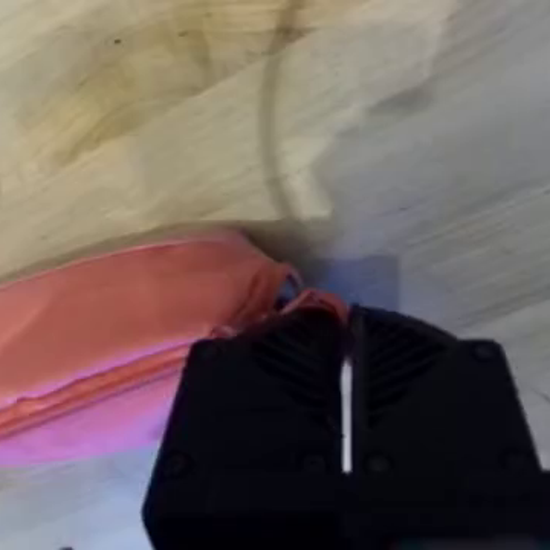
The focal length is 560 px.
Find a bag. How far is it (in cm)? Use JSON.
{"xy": [20, 376], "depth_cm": 21.1}
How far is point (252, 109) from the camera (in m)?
0.23
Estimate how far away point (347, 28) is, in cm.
21.5
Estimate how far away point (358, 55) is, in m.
0.22
